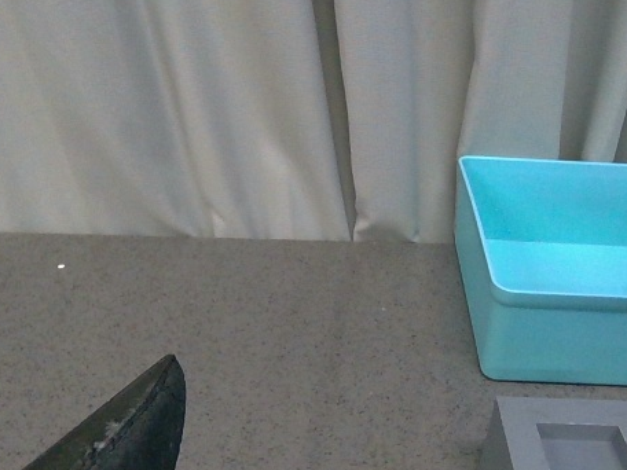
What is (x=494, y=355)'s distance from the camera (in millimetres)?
425

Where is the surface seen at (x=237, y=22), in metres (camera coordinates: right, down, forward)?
(-0.071, -0.200, 0.536)

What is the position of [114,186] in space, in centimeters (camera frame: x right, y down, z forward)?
(-21.8, -5.3, 62.6)

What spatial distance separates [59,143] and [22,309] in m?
0.18

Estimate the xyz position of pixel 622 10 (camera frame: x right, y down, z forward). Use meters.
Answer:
(0.287, -0.210, 0.500)

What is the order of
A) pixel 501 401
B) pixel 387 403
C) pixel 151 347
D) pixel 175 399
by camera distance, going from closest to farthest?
1. pixel 175 399
2. pixel 501 401
3. pixel 387 403
4. pixel 151 347

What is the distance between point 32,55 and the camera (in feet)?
1.85

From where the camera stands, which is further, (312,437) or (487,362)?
(487,362)

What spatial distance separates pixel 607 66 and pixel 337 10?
0.886 ft

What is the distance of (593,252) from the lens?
0.61 m

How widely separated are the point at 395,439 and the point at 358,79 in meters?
0.33

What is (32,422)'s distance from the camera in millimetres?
424

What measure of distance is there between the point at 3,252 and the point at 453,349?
1.636ft

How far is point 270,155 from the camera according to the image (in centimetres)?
60.4

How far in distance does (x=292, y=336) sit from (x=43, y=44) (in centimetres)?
36.7

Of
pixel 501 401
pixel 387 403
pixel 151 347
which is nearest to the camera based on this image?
pixel 501 401

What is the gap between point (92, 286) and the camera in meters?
0.57

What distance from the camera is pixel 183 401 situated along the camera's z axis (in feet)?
0.33

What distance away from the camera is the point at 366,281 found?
57.2cm

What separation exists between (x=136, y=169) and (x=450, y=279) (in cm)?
35.7

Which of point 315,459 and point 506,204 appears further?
point 506,204

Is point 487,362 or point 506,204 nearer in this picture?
point 487,362

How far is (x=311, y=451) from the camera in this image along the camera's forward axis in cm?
39.0
